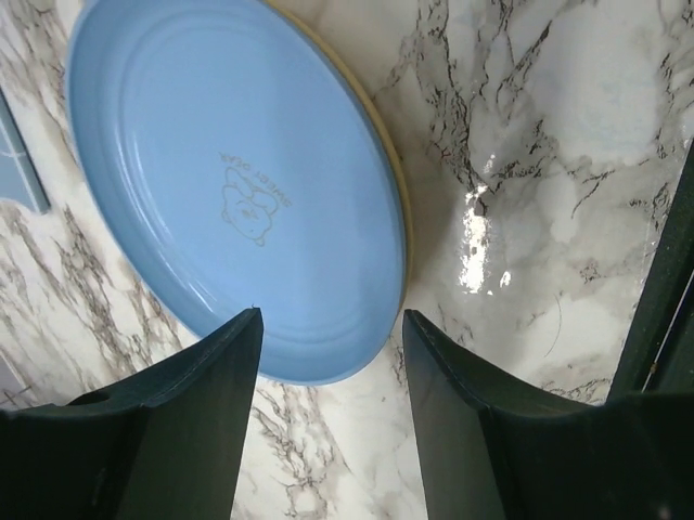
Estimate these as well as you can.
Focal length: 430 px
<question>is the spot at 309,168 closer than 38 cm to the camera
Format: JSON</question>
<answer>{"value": true}</answer>
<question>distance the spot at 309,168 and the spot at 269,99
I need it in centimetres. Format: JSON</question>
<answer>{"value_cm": 3.4}</answer>
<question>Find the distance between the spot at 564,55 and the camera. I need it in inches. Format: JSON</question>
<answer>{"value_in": 5.5}</answer>
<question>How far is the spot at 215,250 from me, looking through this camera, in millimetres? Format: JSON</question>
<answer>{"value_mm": 249}</answer>
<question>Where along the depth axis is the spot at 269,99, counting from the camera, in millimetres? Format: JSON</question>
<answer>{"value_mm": 182}</answer>
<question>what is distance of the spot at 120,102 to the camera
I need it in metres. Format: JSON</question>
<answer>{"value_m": 0.217}</answer>
